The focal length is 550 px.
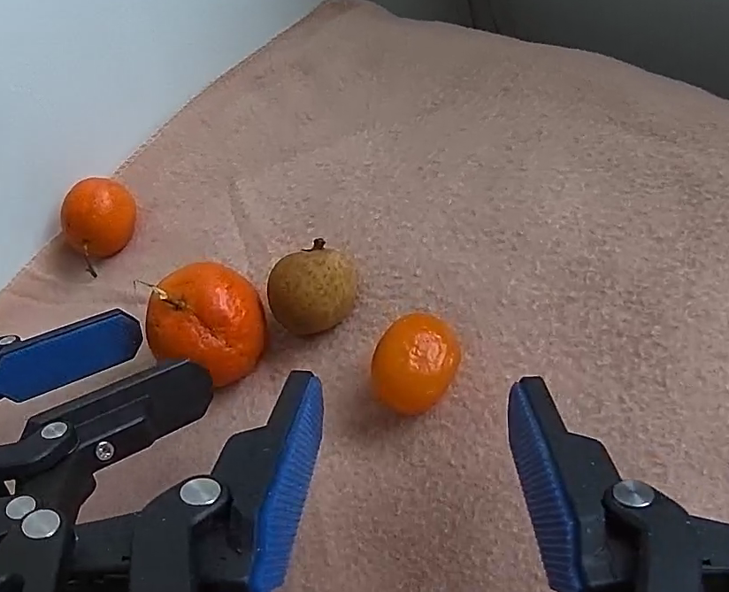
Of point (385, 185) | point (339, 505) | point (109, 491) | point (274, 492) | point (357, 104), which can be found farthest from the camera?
point (357, 104)

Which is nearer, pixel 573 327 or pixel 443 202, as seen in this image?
pixel 573 327

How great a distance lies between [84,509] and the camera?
0.166 metres

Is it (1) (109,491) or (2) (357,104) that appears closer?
(1) (109,491)

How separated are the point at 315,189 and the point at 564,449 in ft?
0.507

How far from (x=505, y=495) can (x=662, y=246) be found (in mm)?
92

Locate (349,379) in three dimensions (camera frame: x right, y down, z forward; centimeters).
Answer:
(-0.5, 2.6, 16.7)

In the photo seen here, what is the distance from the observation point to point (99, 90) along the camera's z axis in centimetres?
23.4

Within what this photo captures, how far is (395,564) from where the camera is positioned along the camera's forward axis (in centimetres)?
13.3

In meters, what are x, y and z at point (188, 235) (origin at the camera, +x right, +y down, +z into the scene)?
(-0.076, -0.025, 0.227)

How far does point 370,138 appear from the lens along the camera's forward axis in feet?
0.742

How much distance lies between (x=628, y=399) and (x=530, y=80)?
146 mm

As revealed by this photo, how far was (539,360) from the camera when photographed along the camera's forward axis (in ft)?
0.495

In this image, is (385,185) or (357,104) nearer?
(385,185)

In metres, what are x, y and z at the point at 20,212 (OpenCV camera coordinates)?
(-0.171, -0.037, 0.228)

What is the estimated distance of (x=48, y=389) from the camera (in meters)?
0.159

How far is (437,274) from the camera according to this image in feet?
0.581

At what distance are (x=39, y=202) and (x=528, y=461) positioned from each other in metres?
0.249

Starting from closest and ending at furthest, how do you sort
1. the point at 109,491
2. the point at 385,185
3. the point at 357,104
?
the point at 109,491 → the point at 385,185 → the point at 357,104

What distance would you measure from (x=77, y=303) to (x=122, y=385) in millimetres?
119

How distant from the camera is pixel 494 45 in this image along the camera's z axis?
0.238m

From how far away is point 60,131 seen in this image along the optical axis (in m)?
0.228

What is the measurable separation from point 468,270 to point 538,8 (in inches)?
11.84
